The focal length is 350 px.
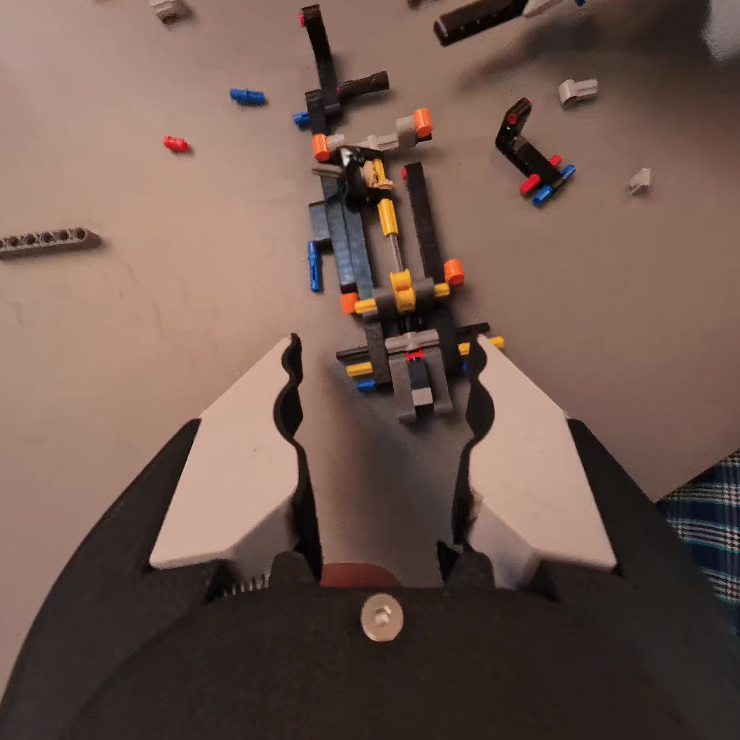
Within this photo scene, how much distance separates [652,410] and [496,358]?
0.345 ft

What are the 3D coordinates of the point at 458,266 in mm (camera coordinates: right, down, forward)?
(39, -45, 152)

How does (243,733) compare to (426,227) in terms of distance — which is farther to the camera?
(426,227)

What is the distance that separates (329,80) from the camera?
0.566ft

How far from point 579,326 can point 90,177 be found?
0.255 m

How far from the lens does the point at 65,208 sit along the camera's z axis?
0.609 feet

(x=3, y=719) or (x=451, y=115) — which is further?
(x=451, y=115)

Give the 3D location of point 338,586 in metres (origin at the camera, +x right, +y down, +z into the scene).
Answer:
(-0.014, 0.100, 0.162)

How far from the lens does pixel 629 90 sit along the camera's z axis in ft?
0.558

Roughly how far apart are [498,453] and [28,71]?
0.294 m

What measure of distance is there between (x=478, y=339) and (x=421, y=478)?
75 millimetres

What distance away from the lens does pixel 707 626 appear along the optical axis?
4.9cm

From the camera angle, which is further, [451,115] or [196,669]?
[451,115]

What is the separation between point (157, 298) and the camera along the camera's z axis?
0.179 meters

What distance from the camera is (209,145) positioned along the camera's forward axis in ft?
0.601

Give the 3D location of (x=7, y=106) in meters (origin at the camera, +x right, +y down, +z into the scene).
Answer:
(-0.187, -0.137, 0.192)

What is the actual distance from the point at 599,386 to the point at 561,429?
0.325ft

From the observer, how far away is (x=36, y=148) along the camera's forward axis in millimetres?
189

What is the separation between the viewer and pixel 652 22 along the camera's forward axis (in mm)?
172

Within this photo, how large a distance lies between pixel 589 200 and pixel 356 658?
20.4cm

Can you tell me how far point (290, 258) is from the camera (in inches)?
6.93
